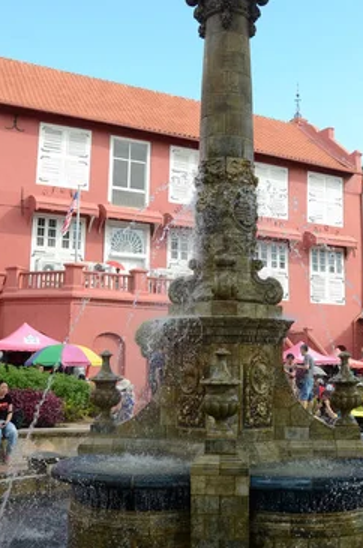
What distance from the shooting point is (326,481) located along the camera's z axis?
657 cm

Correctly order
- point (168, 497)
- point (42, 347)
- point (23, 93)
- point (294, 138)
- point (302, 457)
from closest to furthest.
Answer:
point (168, 497)
point (302, 457)
point (42, 347)
point (23, 93)
point (294, 138)

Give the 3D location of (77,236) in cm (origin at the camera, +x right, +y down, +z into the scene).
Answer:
(-388, -141, 2744)

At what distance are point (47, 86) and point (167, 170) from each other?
633cm

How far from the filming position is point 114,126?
101ft

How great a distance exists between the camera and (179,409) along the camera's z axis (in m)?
8.07

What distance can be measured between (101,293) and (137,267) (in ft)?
12.1

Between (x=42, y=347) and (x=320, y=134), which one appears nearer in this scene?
(x=42, y=347)

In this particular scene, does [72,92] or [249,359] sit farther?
[72,92]

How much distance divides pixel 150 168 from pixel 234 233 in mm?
23201

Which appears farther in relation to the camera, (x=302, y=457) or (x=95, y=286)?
(x=95, y=286)

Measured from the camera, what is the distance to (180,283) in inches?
344

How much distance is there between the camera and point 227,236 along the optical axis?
8779 millimetres

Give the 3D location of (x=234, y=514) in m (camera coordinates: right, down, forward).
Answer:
(0.47, 2.08, 6.50)

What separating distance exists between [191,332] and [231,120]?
2807 mm

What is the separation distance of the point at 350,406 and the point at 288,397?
693 millimetres

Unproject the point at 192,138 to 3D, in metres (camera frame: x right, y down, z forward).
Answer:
(0.49, -5.94, 31.89)

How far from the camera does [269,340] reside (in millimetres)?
8101

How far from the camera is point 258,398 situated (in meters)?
7.98

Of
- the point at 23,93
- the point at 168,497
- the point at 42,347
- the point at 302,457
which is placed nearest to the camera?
the point at 168,497

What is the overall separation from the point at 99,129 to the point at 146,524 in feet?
83.5

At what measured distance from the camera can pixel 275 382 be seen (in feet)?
26.8

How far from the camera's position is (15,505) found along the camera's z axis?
9722mm
